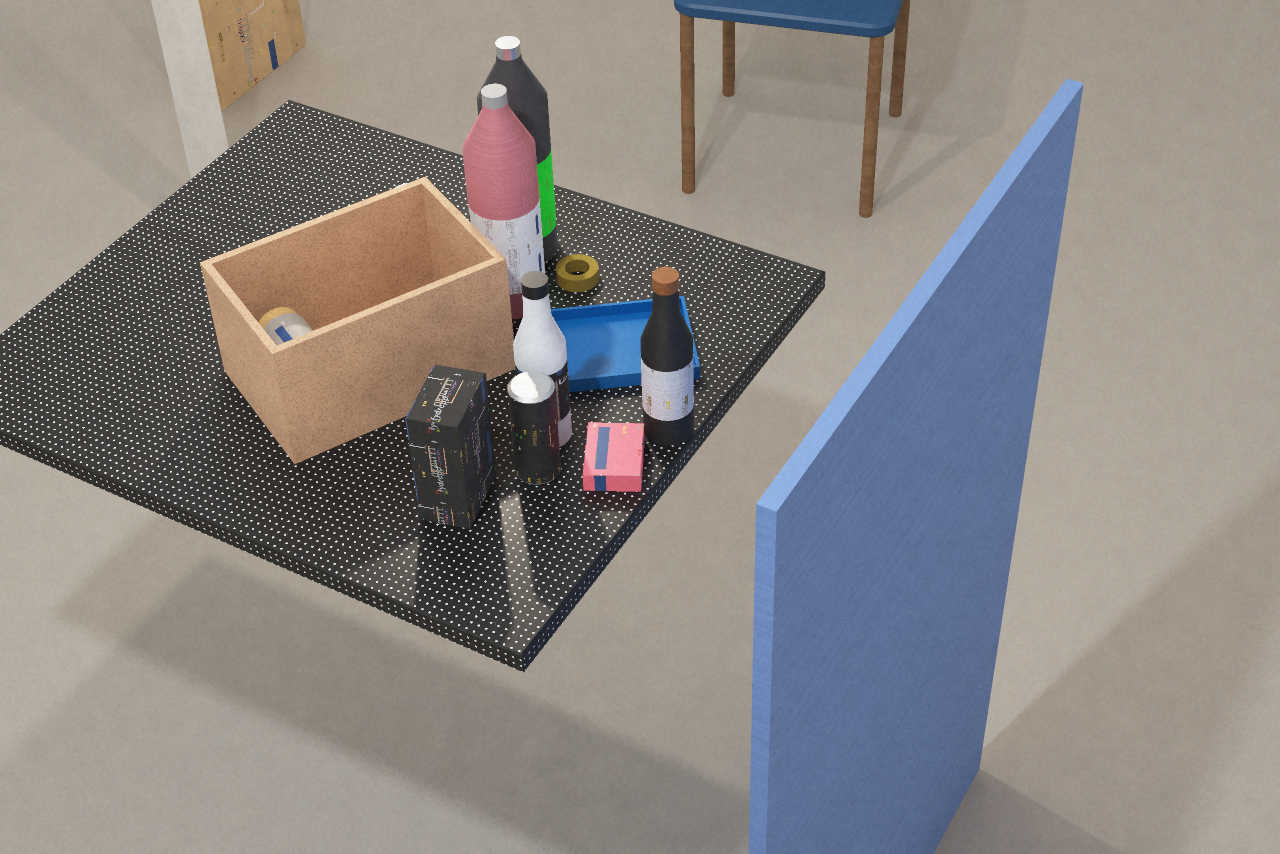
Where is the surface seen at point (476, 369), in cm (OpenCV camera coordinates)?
(-19.8, -7.0, 234.4)

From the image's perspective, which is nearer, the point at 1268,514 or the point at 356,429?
the point at 356,429

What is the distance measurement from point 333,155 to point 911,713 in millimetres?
1110

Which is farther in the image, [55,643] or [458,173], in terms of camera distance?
[55,643]

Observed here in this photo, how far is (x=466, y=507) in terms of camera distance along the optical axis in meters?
2.16

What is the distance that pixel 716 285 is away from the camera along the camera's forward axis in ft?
8.17

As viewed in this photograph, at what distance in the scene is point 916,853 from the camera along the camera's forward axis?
2.77 m

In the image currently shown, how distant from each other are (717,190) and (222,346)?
6.359 ft

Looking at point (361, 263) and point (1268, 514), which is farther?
point (1268, 514)

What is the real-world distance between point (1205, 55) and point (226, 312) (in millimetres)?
2918

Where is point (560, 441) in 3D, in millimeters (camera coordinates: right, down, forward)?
(-93, 17, 2272)

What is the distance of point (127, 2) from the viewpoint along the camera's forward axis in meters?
4.75

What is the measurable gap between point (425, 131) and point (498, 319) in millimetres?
2087

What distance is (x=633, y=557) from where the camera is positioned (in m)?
3.34

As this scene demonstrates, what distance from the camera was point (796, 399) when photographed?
3.63 meters

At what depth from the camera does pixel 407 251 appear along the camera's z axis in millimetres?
2431

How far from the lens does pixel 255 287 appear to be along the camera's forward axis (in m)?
2.33
